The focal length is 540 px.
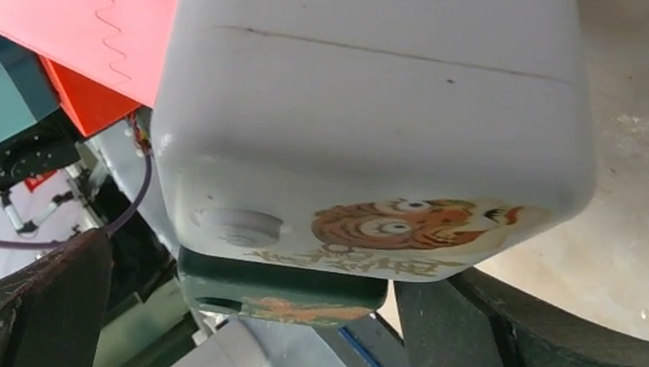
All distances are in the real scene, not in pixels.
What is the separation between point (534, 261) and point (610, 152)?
0.191 feet

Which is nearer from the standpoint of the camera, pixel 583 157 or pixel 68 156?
pixel 583 157

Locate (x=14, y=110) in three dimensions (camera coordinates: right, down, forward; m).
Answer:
(-0.123, -0.029, 0.200)

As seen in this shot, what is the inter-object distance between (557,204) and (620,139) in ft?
0.262

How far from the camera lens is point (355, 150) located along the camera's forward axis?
61mm

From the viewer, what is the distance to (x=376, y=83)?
2.51 inches

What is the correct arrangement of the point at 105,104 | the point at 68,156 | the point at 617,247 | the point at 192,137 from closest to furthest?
the point at 192,137
the point at 617,247
the point at 105,104
the point at 68,156

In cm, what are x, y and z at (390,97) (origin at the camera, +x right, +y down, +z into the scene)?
(0.7, -1.0, 6.3)

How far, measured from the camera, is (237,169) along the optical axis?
0.200 ft

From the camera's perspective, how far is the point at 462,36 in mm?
68

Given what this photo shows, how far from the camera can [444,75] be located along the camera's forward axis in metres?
0.066

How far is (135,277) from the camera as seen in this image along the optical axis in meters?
2.970

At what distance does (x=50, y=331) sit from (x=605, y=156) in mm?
132

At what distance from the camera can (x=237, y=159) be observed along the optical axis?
60mm

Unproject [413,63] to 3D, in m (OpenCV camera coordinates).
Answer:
(0.010, -0.014, 0.066)

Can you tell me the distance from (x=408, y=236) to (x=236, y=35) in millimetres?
37

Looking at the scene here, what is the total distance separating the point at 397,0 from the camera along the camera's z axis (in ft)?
0.225

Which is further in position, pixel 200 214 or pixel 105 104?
pixel 105 104

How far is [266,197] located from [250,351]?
0.701 meters

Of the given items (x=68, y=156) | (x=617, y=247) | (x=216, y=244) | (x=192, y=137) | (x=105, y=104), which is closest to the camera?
(x=192, y=137)

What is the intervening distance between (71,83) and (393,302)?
0.652ft

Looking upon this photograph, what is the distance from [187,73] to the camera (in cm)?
6.1

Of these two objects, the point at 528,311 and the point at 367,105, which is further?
the point at 528,311
